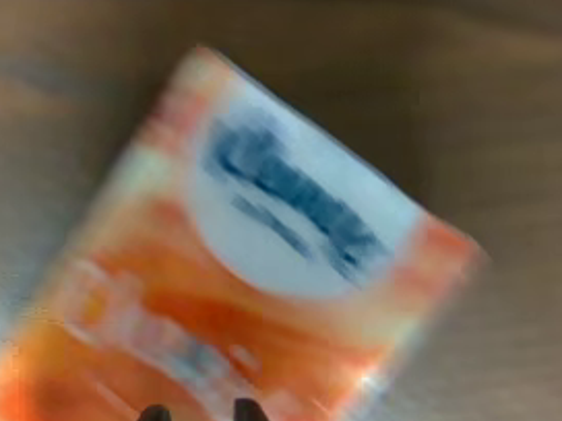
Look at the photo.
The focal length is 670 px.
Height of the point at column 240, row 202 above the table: 3.1cm.
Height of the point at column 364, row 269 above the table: 3.2cm.
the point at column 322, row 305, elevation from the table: 3.2cm.
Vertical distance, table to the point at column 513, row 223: 0.0cm.
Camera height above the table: 13.1cm.
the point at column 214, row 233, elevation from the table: 3.1cm.
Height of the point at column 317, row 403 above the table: 3.4cm.
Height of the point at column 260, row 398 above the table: 3.4cm.
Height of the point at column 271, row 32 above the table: 0.0cm.
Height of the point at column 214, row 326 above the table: 3.3cm.
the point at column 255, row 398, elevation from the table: 3.4cm.
